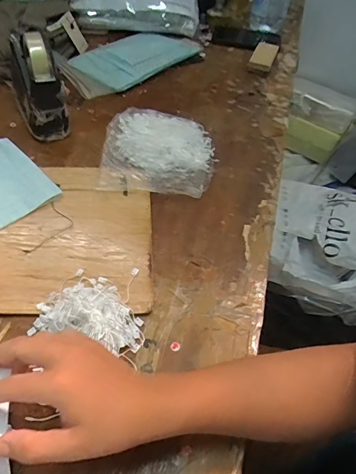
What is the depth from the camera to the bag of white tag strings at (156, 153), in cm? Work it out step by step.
Edges: (101, 153), (214, 153)
Physical span across the view ≈ 17.7 cm
Span in the image = 214 − 101 = 113 px
Focal length ≈ 370 px
Depth = focal length × physical span / span in the image = 370 × 17.7 / 113 = 58.0 cm
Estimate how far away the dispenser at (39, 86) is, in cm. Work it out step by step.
Edges: (24, 32), (52, 141)
Physical span across the view ≈ 18.9 cm
Span in the image = √((52 − 24)² + (141 − 32)²) = 113 px
Depth = focal length × physical span / span in the image = 370 × 18.9 / 113 = 61.9 cm
